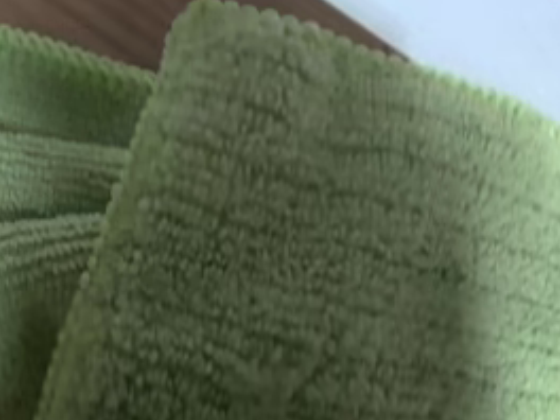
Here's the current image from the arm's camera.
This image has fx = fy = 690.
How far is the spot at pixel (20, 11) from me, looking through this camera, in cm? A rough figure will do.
It's 19 cm away.
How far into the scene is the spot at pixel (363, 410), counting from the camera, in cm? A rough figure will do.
Maybe 10 cm.
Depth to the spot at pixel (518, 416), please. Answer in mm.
116 mm or so.
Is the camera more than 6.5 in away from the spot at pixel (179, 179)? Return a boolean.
False
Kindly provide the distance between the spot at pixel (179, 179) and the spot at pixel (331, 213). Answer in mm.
approx 25 mm
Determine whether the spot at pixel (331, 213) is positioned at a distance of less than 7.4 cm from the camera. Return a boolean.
False
